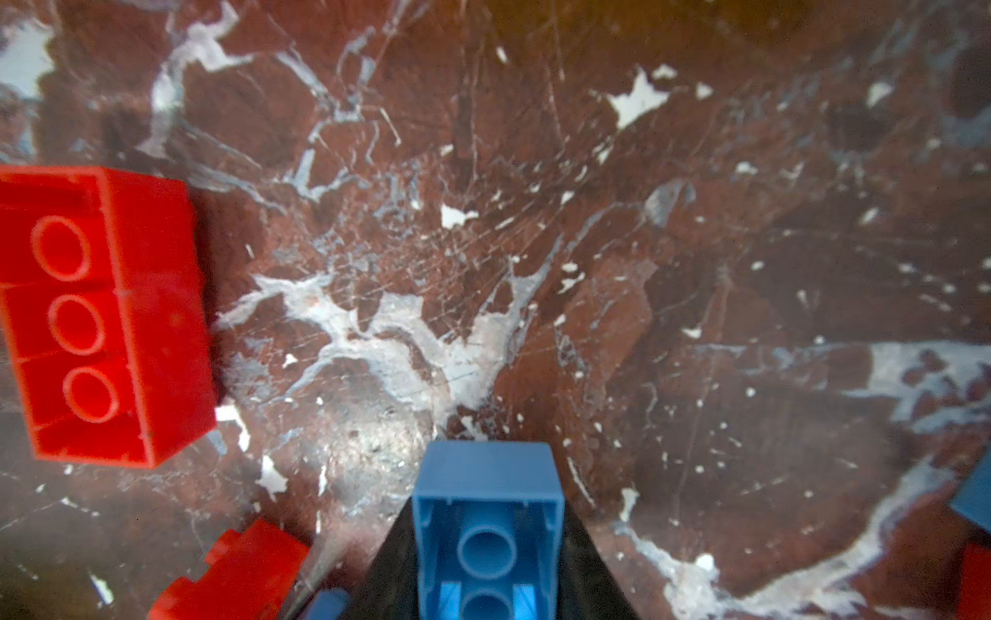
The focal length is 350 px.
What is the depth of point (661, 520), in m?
0.101
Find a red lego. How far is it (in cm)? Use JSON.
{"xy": [101, 278], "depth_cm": 8.1}
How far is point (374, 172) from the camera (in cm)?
8.9
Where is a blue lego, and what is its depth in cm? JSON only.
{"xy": [486, 494], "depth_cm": 7.6}
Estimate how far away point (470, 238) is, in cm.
9.0
